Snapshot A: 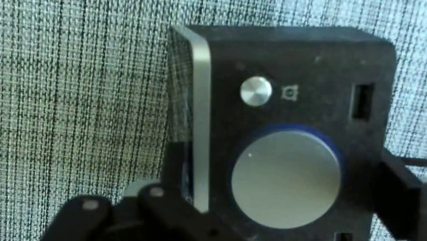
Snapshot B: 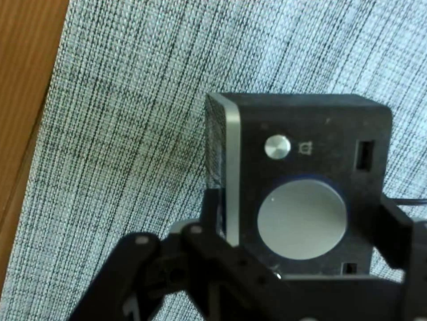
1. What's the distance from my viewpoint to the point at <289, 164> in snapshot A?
14.3 centimeters, roughly.
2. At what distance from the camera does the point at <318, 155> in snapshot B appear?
Somewhere near 13.5 centimeters.
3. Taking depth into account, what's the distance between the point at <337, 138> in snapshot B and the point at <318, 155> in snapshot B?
Straight line: 1.0 centimeters.
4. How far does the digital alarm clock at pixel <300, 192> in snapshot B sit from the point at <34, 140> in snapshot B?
About 17.8 centimeters apart.
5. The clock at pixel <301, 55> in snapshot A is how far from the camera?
I'd estimate 13.3 centimeters.
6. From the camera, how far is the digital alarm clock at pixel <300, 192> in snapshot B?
About 13.8 centimeters.
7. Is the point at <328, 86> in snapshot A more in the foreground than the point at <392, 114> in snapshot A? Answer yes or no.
Yes.
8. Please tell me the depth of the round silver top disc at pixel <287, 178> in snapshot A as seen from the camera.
The depth is 14.4 centimeters.
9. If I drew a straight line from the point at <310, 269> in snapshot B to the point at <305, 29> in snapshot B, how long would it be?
Just about 14.5 centimeters.
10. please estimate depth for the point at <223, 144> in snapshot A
The point at <223, 144> in snapshot A sits about 14.0 centimeters away.
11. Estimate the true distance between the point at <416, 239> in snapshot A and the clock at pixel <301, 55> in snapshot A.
My estimate is 6.5 centimeters.
